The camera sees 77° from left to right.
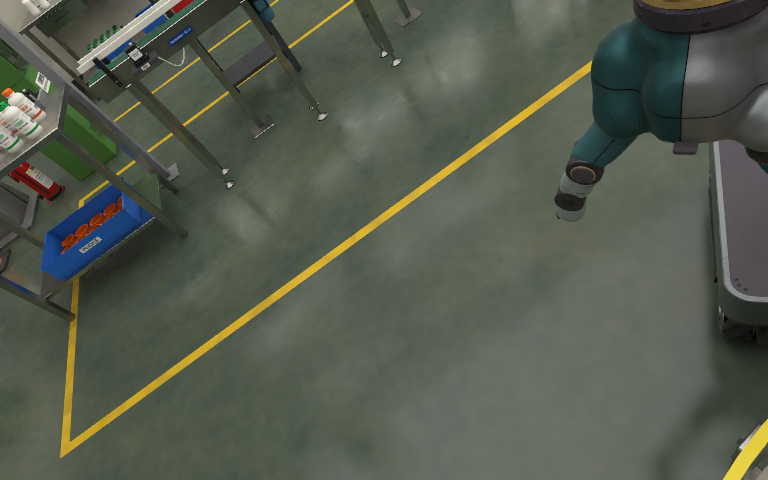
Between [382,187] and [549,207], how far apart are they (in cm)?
80.4

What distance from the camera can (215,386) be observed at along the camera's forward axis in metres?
2.018

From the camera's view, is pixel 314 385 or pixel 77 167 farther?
pixel 77 167

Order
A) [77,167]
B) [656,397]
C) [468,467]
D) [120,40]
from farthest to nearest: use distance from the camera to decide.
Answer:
[77,167] > [120,40] > [468,467] > [656,397]

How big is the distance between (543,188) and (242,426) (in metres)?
1.484

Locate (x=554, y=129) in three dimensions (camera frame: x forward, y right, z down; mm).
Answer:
(2028, 721, -467)

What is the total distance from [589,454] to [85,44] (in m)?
6.158

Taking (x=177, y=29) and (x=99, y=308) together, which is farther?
(x=99, y=308)

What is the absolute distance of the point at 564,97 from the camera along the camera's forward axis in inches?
83.15

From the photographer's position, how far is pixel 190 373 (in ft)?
6.977

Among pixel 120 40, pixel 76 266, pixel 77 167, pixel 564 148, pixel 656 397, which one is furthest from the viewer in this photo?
pixel 77 167

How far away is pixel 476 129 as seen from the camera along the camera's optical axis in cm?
224.0

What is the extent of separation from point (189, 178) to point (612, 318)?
270.8 cm

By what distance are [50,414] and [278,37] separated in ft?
8.380

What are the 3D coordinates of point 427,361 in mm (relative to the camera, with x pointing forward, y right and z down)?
(1660, 151, 421)

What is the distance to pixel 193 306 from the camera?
238.9 cm

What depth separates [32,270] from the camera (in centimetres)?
340.7

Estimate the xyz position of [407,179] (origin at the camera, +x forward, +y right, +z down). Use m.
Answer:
(2.247, 0.110, -0.284)

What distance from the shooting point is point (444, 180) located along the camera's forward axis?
2137 millimetres

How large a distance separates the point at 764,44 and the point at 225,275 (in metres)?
2.382

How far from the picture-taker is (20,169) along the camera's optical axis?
3.754 m

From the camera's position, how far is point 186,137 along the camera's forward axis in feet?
8.671

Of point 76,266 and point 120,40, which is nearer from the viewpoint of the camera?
point 120,40
